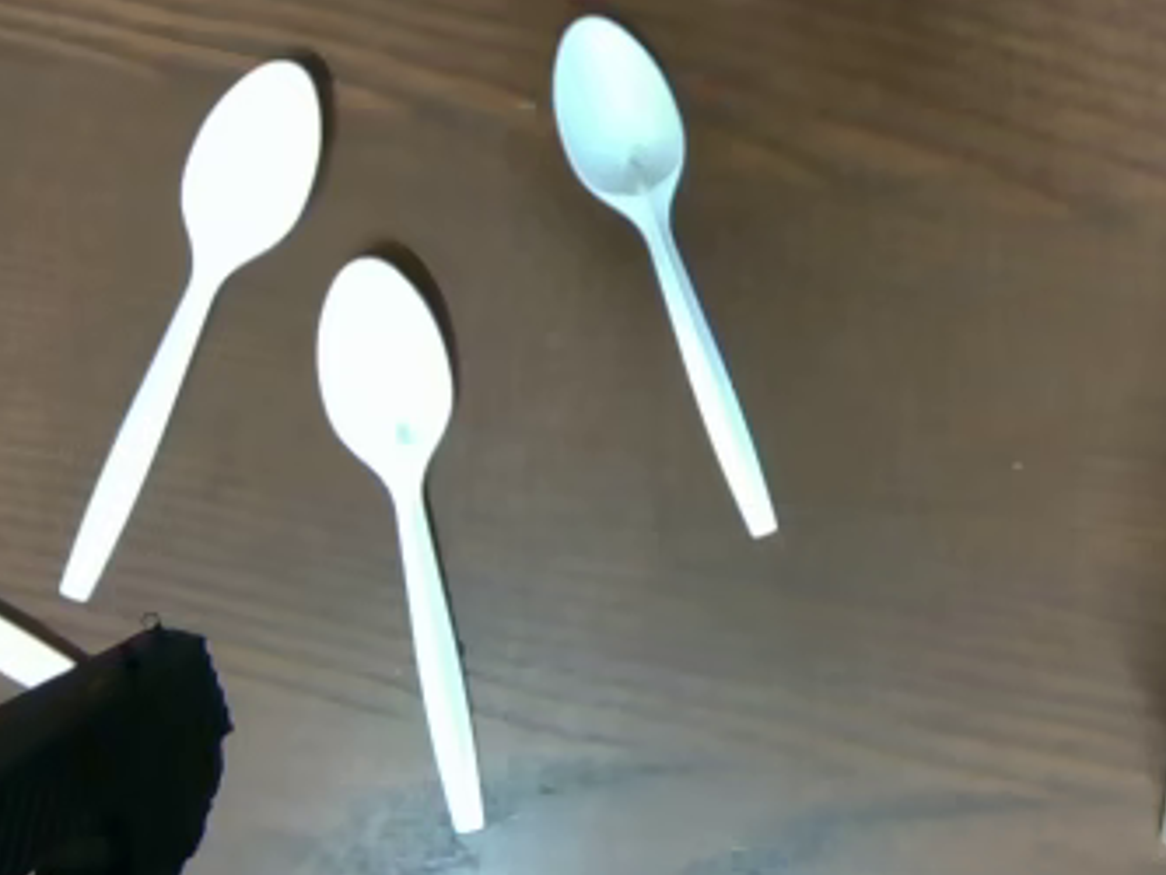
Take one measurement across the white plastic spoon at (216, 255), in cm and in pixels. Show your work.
Physical size ≈ 17.1 cm
Endpoints: (78, 601), (293, 65)
Size in pixels = √((293 - 78)² + (601 - 65)²) = 578 px
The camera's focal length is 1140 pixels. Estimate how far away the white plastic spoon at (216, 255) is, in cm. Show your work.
Distance = focal length · physical size / size in pixels = 1140 · 17.1 / 578 = 33.7 cm
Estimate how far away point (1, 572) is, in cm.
32.9
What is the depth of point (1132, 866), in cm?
34.7
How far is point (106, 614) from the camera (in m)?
0.330
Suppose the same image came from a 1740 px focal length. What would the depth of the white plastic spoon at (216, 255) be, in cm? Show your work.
Distance = focal length · physical size / size in pixels = 1740 · 17.1 / 578 = 51.5 cm
